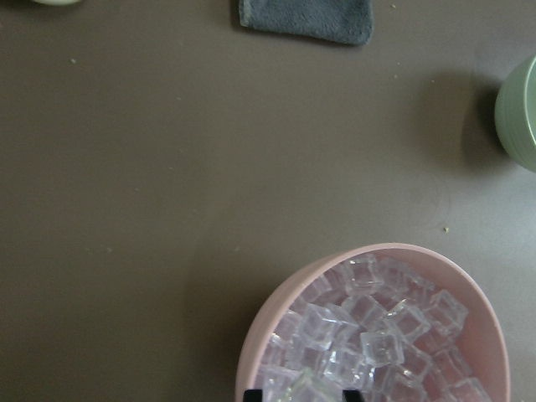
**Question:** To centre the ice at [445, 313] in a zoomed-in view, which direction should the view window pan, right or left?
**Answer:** right

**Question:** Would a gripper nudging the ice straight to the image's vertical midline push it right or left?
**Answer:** left

